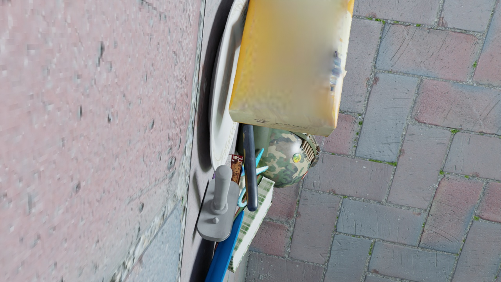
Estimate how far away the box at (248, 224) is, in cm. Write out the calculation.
Opposite edges: (269, 179), (230, 270)
Actual span ≈ 22.5 cm
Apparent span = √((269 − 230)² + (270 − 179)²) = 99 px
Focal length ≈ 360 px
Distance = focal length × actual span / apparent span = 360 × 22.5 / 99 = 81.8 cm
